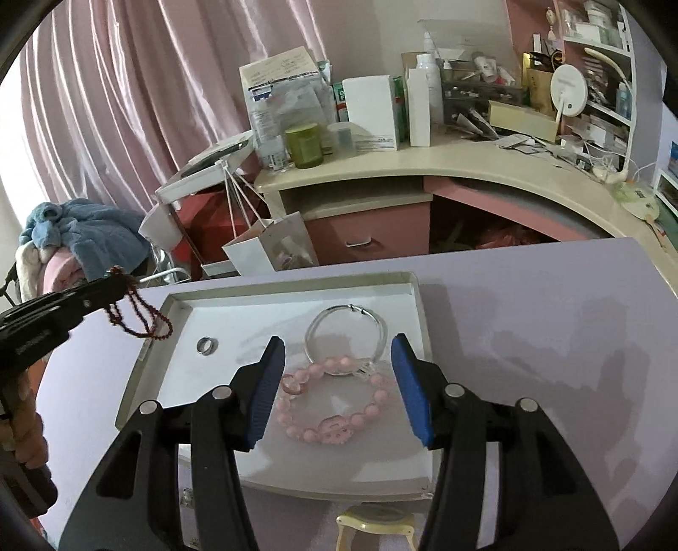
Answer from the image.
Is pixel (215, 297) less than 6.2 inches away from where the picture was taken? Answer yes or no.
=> no
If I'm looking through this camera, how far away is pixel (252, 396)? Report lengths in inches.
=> 2.9
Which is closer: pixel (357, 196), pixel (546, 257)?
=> pixel (546, 257)
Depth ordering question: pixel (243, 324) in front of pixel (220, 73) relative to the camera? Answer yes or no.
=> yes
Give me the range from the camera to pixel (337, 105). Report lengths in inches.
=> 21.2
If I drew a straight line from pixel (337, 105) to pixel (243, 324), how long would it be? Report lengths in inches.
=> 21.6
